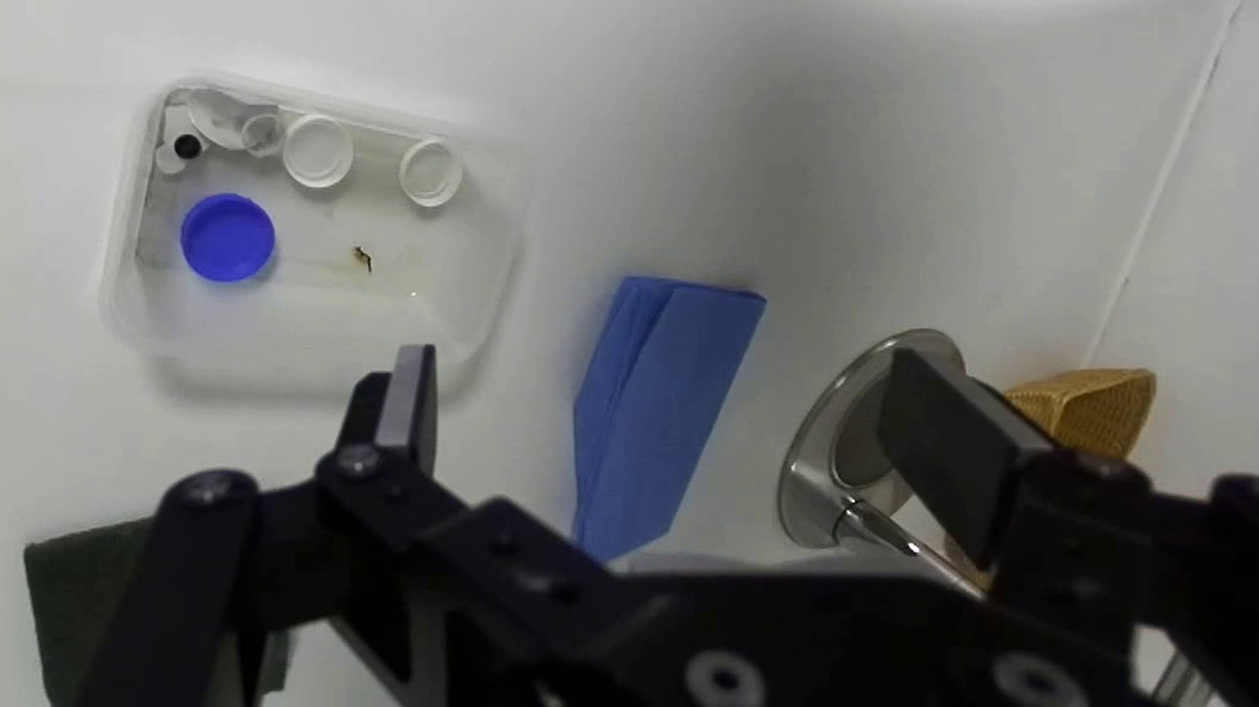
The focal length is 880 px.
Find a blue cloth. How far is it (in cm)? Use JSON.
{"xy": [679, 327], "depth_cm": 53.0}
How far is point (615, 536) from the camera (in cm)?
57.1
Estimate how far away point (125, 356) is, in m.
0.395
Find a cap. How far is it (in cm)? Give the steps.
Position in the image: (226, 225)
Edge pixels: (180, 237), (273, 237)
Span in the image = 273 - 180 = 93 px
True span ~ 3.9 cm
Depth = focal length * true span / span in the image = 880 * 3.9 / 93 = 36.9 cm
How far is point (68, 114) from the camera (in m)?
0.346
